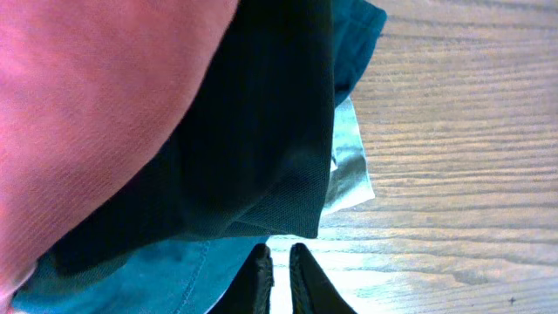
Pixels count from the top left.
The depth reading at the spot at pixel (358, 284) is 222 millimeters.
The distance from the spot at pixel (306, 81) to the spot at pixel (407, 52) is 125 millimeters.
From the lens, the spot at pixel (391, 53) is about 207 millimeters away.
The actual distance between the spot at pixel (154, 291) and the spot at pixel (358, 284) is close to 149 millimeters.
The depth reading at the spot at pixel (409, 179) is 217 millimeters.
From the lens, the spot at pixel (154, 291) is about 153 millimeters away.
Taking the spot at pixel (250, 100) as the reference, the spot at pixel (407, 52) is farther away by 81 millimeters.
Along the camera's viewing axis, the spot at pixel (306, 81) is 125 millimeters out.
